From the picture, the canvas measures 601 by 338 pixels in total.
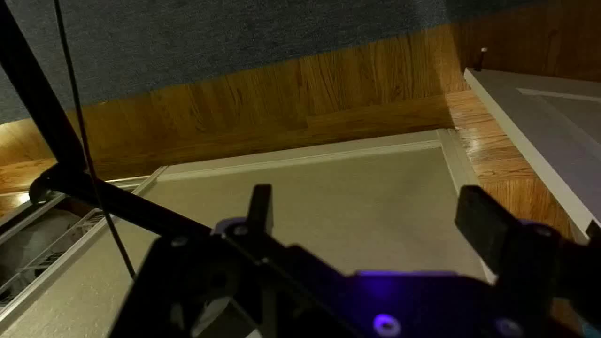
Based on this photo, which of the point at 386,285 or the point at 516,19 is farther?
the point at 516,19

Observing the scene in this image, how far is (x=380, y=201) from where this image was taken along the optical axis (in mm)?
1067

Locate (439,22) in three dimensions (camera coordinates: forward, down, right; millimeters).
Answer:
(1191, -512, 474)

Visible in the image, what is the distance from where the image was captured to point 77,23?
4.684 feet

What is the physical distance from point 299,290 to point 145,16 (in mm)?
1553

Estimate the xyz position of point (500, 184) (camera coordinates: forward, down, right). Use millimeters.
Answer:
(1445, 59, 830)

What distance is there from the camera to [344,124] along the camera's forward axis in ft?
4.74

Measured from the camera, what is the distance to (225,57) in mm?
1386

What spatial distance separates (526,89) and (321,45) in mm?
695

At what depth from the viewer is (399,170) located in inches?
47.06

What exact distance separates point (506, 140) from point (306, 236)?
0.92 m

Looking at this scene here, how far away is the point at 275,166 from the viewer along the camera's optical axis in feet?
4.79

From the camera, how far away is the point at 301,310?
86mm

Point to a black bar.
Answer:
(136,207)

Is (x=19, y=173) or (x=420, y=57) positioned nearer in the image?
(x=420, y=57)

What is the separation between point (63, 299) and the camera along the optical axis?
1.01 m

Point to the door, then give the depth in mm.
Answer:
[549,141], 708 mm

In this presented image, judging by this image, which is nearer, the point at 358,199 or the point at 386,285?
the point at 386,285

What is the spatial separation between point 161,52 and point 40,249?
1.28m
